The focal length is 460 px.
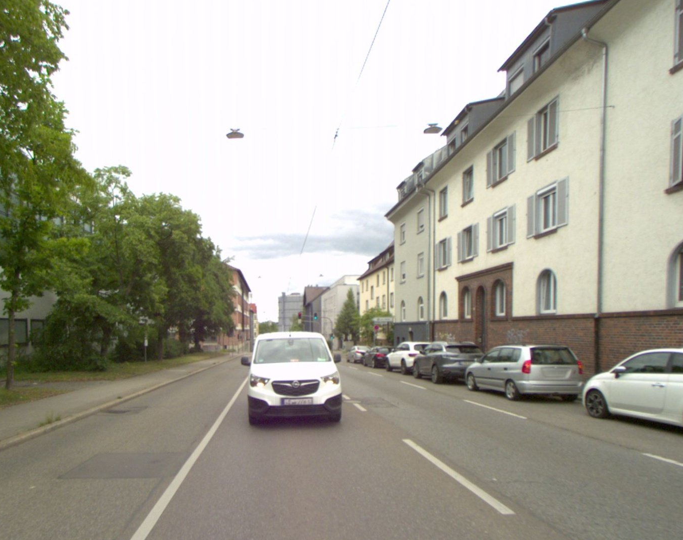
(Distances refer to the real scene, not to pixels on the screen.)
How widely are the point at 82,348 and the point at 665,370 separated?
65.8 ft

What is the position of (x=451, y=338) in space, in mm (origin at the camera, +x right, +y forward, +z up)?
(6186, 27983, -4151)

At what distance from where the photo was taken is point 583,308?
1698 cm

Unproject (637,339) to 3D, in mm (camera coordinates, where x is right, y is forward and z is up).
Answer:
(8323, 14566, -2151)

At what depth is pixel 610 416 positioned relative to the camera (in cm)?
949

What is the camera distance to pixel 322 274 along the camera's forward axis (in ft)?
156

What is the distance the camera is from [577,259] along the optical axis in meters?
17.5

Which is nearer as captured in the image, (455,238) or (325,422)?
(325,422)

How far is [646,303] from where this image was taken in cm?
1440

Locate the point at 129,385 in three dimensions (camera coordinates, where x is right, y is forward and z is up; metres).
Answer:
(-8.25, 16.16, -4.37)

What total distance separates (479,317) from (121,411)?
18734 mm

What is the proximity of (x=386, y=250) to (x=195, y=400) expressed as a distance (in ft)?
156

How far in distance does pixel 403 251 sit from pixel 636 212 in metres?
23.7

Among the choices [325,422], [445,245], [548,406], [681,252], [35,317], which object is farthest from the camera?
[445,245]

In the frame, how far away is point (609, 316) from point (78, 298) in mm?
18389

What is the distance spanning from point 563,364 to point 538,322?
6635 millimetres

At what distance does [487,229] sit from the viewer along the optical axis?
80.1ft

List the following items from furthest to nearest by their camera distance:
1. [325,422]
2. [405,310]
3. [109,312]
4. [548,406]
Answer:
1. [405,310]
2. [109,312]
3. [548,406]
4. [325,422]

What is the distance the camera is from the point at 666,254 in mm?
13964

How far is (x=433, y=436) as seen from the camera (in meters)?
8.07

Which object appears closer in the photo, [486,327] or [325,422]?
[325,422]

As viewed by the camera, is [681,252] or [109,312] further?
[109,312]

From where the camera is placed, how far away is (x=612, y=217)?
631 inches
